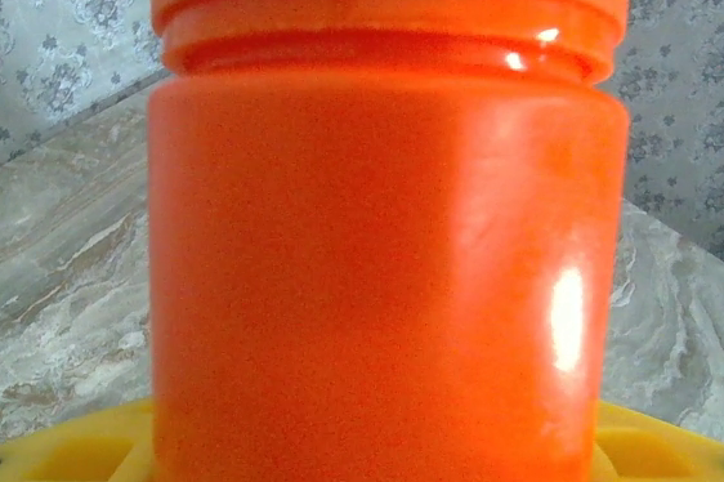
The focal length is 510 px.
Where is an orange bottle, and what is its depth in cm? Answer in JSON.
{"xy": [384, 272], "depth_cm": 4.7}
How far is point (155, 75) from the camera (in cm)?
53.2
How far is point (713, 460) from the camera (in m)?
0.061
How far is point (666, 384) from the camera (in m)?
0.471
